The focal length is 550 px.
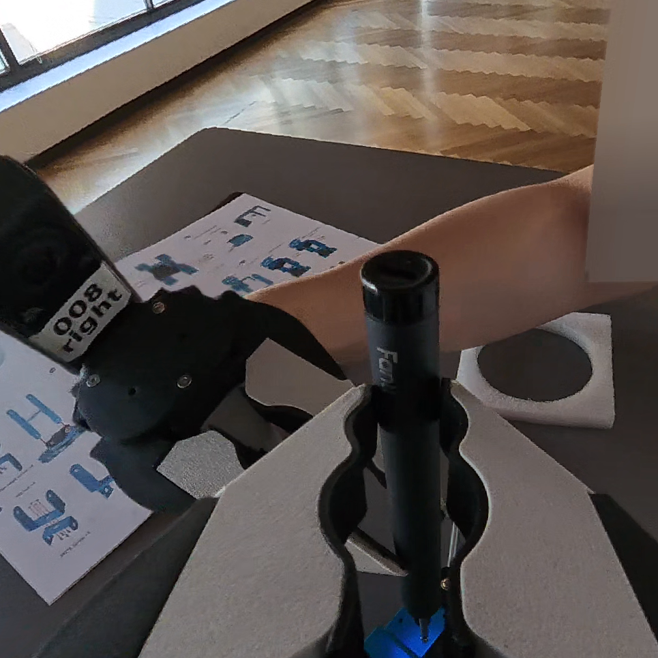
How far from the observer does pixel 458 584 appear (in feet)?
0.247

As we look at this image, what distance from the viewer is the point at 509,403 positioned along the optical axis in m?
0.383

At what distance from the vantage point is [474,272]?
0.359 m

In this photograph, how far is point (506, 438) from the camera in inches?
4.09

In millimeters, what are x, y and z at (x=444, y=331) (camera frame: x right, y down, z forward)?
(80, 4, 372)

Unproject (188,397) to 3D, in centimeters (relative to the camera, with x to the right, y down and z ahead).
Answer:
(-5.4, 2.9, 22.7)

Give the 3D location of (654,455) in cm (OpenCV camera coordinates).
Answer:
(22.4, 8.5, 33.8)

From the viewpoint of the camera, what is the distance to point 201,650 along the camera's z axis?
66mm

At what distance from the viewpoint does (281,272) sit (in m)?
0.578

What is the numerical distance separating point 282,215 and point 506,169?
10.59 inches

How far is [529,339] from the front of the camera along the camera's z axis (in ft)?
1.460

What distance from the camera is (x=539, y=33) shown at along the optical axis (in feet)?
14.905

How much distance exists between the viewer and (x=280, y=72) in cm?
454.8

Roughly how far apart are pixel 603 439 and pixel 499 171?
1.351 feet
